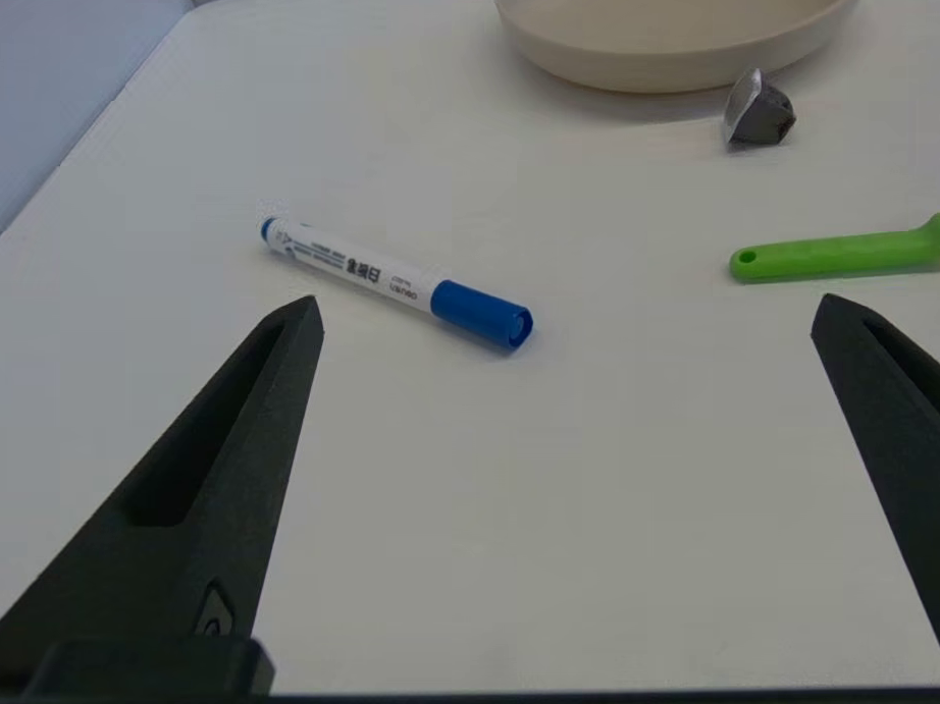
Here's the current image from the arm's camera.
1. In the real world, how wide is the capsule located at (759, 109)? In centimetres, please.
3.5 cm
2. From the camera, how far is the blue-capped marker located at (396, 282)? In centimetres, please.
26.8 cm
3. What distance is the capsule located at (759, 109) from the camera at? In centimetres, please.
29.8 cm
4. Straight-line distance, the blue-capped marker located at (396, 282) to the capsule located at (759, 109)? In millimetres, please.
181 mm
